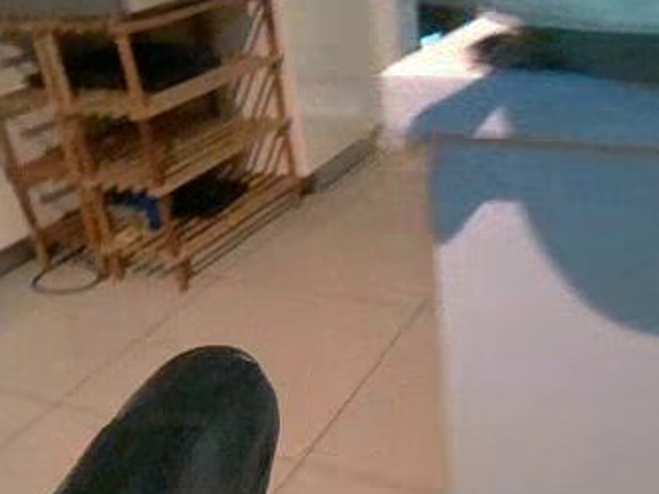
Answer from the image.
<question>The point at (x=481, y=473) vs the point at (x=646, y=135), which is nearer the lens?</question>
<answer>That would be the point at (x=646, y=135).</answer>
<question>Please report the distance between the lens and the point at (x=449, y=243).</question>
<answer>The depth is 51.0 cm.</answer>
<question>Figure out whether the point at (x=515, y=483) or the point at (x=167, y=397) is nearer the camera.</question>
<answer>The point at (x=167, y=397) is closest.</answer>
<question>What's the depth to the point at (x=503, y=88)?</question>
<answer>Roughly 43.0 cm from the viewpoint.</answer>
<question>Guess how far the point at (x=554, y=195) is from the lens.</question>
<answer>Estimated at 46.0 cm.</answer>
